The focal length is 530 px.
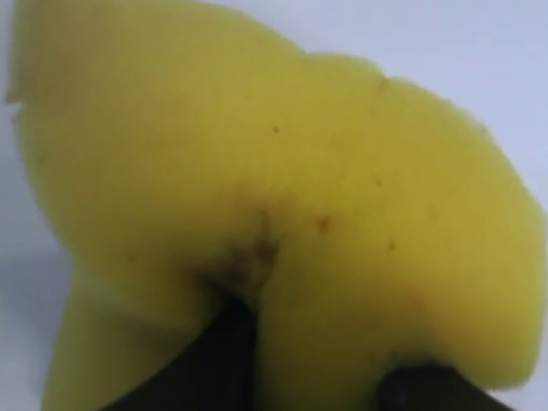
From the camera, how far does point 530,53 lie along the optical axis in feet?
0.423

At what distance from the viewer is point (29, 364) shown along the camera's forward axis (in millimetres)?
127

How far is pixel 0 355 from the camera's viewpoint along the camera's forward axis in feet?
0.420

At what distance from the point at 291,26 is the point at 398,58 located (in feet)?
0.091

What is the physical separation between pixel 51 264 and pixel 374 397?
0.284 ft

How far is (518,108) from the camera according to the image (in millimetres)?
128

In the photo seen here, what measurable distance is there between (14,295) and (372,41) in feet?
0.343

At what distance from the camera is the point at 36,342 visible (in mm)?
128

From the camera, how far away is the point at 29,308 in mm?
129

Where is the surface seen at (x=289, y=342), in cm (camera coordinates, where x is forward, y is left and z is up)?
(9.0, -0.3, -2.3)

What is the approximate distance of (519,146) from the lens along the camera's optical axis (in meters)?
0.126

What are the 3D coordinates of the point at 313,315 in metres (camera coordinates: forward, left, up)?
(0.088, -0.006, -0.018)

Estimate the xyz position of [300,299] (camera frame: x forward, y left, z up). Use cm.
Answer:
(8.9, -0.4, -1.6)

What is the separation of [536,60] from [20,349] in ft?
0.461

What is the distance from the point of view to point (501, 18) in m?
0.130

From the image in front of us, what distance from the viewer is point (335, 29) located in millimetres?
132

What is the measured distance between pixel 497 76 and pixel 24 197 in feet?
0.386
